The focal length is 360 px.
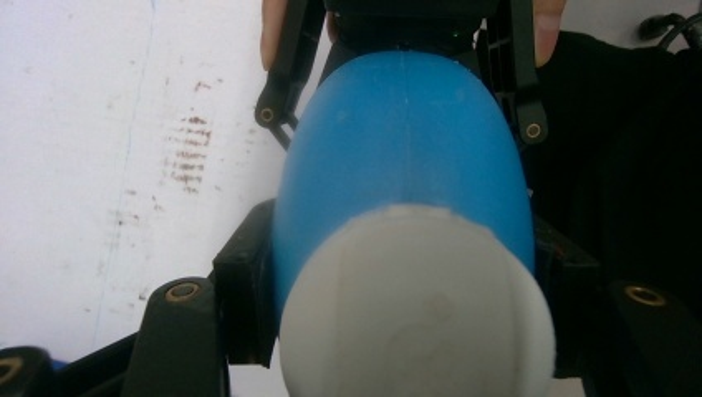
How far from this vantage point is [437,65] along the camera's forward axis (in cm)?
7.2

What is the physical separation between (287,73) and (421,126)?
3.26 inches

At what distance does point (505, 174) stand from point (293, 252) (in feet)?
0.14

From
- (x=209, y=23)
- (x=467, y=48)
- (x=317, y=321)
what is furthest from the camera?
(x=209, y=23)

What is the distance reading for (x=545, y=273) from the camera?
7.3 centimetres

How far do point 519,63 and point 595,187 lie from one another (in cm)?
29.9

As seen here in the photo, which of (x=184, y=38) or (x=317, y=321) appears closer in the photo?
(x=317, y=321)

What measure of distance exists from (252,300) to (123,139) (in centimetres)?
34.9

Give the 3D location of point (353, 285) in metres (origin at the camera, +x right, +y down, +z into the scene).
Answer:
(0.000, 0.012, 0.052)

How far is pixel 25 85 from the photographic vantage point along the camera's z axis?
347mm

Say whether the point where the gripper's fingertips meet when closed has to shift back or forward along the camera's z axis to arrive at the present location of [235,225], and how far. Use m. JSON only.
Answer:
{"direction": "forward", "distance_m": 0.229}

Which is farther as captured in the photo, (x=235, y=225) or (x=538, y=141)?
(x=235, y=225)

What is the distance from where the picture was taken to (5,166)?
352mm

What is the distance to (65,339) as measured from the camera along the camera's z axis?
1.164ft

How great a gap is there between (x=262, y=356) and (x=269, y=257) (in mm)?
20

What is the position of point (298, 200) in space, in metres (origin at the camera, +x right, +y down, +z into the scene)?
(-0.010, 0.000, 0.067)

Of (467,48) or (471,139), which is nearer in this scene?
(471,139)

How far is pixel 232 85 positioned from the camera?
13.32 inches

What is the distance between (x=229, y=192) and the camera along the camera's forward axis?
34.2 cm

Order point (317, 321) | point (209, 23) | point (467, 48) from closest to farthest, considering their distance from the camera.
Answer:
point (317, 321), point (467, 48), point (209, 23)

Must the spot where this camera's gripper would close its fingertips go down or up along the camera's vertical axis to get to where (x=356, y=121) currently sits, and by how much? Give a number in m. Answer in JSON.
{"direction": "up", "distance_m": 0.021}

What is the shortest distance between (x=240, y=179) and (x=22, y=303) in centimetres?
25.5

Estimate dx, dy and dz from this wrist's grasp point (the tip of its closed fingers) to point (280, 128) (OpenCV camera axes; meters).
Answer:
(-0.037, -0.035, 0.027)

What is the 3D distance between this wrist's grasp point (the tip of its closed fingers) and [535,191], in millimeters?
351

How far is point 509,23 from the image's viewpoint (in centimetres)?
11.9

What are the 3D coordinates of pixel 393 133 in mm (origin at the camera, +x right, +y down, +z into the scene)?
(7, -11, 62)

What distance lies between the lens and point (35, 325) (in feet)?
1.17
